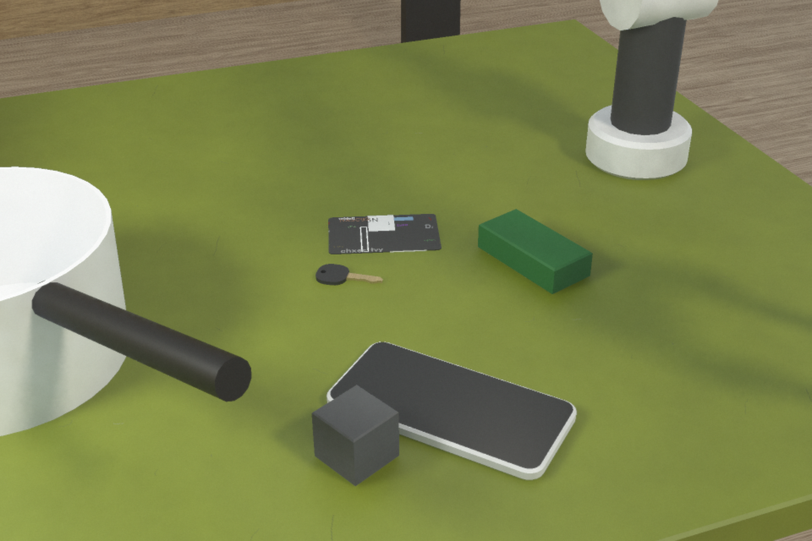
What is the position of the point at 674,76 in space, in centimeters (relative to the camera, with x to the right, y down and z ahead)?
(22.1, -16.0, 86.4)

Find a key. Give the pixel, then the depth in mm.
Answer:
(342,275), 766 mm

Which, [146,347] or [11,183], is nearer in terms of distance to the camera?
[146,347]

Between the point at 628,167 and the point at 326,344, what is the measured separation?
1.084 ft

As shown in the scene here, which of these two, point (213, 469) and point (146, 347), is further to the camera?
point (213, 469)

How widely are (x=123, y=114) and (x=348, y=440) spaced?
0.547 metres

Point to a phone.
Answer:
(463, 409)

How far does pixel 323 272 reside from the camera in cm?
77.4

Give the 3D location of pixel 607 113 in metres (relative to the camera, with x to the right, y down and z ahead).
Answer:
(0.177, -0.137, 0.921)

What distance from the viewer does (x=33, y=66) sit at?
3.291 m

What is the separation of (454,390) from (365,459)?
0.285ft

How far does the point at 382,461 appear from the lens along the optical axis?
60.2 cm

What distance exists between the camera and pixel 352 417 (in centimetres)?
59.0

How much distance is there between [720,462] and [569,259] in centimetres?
19.6

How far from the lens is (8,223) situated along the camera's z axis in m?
0.732

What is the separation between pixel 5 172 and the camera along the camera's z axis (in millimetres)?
712

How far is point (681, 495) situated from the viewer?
0.586 metres

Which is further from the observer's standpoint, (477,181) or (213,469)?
(477,181)

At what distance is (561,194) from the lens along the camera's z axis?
0.871 m
